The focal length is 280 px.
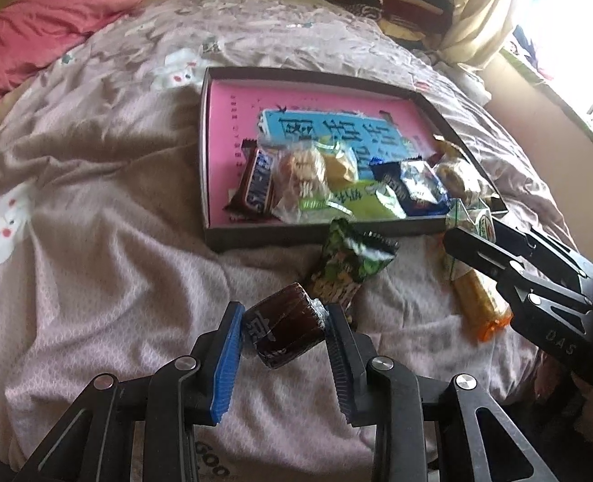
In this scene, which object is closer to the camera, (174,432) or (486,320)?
(174,432)

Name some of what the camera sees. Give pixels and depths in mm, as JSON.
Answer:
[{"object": "dark jelly snack", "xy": [285, 325], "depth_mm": 107}]

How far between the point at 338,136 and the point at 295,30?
475mm

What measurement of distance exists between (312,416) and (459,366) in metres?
0.122

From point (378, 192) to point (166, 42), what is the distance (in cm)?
44.0

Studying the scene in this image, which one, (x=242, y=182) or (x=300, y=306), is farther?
(x=242, y=182)

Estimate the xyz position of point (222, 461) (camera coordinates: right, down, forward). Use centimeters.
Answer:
(-3.8, 11.8, 11.1)

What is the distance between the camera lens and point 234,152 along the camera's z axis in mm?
233

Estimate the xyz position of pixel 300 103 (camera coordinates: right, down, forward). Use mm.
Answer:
(6, -159, 298)

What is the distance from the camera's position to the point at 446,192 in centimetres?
23.0

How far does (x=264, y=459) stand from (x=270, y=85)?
35.5cm

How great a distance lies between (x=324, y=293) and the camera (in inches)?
6.71

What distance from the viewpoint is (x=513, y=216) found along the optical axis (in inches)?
11.86

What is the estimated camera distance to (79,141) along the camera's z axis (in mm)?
181

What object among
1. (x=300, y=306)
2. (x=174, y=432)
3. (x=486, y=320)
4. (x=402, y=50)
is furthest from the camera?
(x=402, y=50)

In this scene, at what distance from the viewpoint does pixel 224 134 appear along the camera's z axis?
242mm

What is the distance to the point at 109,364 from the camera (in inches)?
4.52

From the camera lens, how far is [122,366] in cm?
11.8
